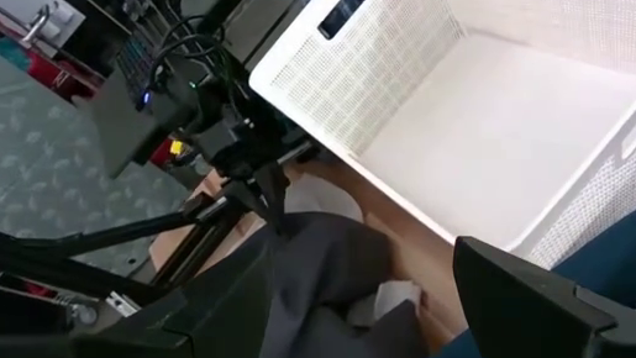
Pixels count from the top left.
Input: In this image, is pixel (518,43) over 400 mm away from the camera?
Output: Yep
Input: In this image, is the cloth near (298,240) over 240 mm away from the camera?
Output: Yep
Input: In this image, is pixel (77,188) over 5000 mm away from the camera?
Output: Nope
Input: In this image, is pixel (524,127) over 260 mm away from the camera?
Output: Yep
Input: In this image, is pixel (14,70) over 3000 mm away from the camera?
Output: Nope
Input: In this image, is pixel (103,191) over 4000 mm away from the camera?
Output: Nope
